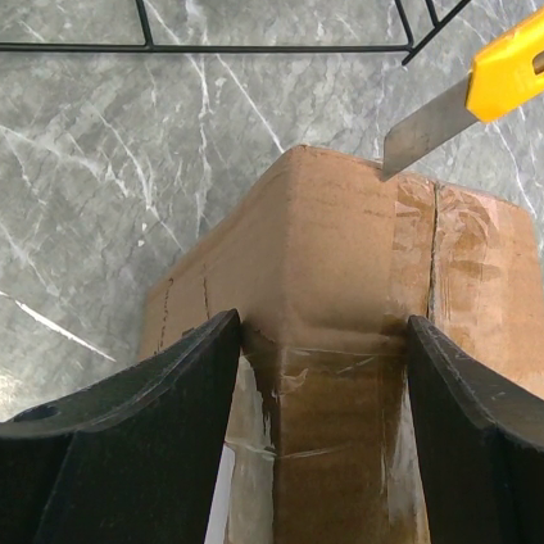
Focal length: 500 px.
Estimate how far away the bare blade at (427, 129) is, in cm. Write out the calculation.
Physical span ≈ 1.1 cm
Edge pixels: (416, 112), (438, 145)
Apparent span = sqrt((438 - 416)^2 + (145 - 112)^2) = 40 px
Distance = focal length * physical span / apparent span = 500 * 1.1 / 40 = 13.8 cm
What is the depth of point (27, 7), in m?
0.307
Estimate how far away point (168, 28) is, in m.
0.349
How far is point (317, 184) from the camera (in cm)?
13.7
